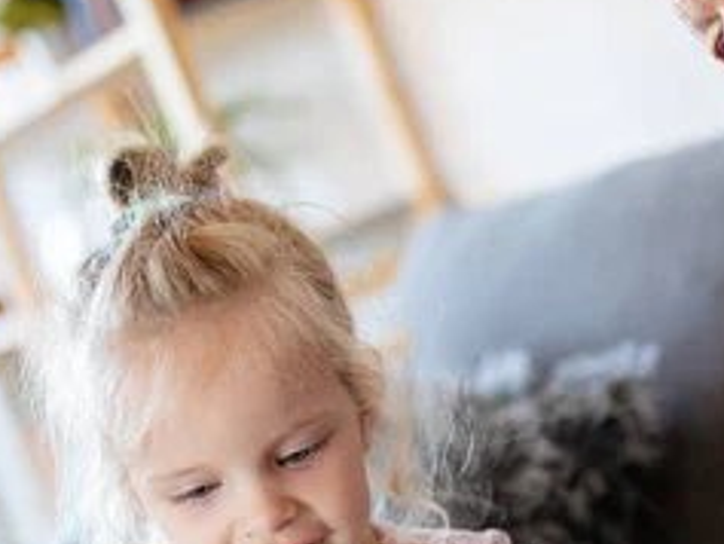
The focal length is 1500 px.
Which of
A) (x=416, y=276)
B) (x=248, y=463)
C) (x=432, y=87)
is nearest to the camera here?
(x=248, y=463)

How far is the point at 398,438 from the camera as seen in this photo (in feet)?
4.41

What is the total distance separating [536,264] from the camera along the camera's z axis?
69.0 inches

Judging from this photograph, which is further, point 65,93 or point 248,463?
point 65,93

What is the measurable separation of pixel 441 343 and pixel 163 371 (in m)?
0.80

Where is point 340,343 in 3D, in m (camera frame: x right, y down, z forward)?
(-0.02, 0.06, 1.17)

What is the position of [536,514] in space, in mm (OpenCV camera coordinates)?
(167, 233, 1428)

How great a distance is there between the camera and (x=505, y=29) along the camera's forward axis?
2.42 m

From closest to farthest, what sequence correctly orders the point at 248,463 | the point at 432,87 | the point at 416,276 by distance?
the point at 248,463 → the point at 416,276 → the point at 432,87

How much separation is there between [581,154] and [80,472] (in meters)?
1.28

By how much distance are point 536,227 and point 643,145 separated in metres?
0.46

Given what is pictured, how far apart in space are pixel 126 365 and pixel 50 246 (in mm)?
2280

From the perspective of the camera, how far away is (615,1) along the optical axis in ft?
6.92

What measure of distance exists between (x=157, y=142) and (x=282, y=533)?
38 cm

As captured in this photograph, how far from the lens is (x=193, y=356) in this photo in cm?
109

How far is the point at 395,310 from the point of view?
209cm

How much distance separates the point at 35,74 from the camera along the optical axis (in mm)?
3234

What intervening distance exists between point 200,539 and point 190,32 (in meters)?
1.95

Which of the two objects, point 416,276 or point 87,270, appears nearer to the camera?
point 87,270

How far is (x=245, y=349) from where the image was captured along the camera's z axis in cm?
109

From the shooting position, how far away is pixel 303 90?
9.74ft

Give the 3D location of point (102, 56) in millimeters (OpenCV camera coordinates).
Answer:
(-470, -389, 2789)

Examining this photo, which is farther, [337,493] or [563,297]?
[563,297]
